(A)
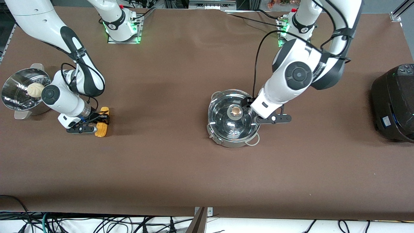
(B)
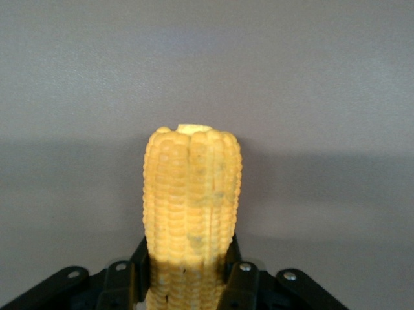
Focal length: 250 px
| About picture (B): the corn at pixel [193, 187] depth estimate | 12 centimetres |
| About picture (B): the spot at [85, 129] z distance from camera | 16 centimetres |
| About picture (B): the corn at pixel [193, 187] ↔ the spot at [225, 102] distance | 6 centimetres |
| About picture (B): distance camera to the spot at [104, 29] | 15 centimetres |
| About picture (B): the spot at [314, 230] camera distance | 16 centimetres |
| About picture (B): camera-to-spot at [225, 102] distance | 15 centimetres |
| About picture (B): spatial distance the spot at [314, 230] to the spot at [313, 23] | 13 centimetres |
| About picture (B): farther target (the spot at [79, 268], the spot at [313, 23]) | the spot at [313, 23] |
